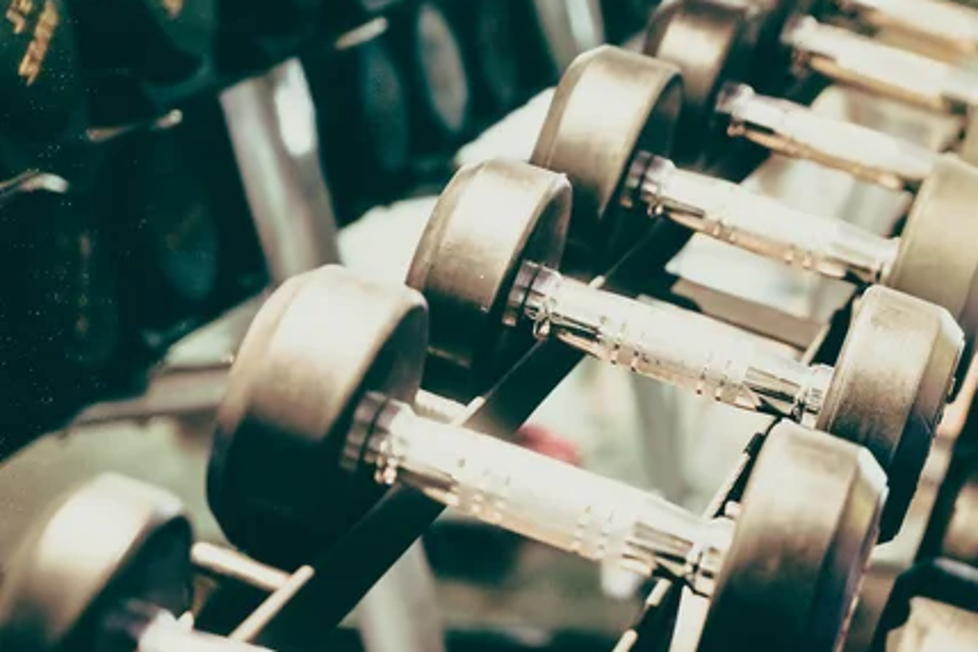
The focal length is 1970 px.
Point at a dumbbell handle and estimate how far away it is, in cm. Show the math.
Pixel: (541, 495)
Edges: (359, 432), (719, 564)
Span in the image = √((719 − 359)² + (564 − 432)²) = 383 px
Actual span ≈ 17.0 cm
Depth = focal length × actual span / span in the image = 1970 × 17.0 / 383 = 87.4 cm
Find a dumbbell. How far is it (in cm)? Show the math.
Pixel: (379, 441)
Edges: (229, 381), (849, 605)
Span in the image = √((849 − 229)² + (605 − 381)²) = 659 px
Actual span ≈ 28.1 cm
Depth = focal length × actual span / span in the image = 1970 × 28.1 / 659 = 84.0 cm
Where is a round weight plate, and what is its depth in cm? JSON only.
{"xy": [787, 582], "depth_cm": 80.3}
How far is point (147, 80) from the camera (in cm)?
107.8
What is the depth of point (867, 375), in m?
0.902
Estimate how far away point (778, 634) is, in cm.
80.6
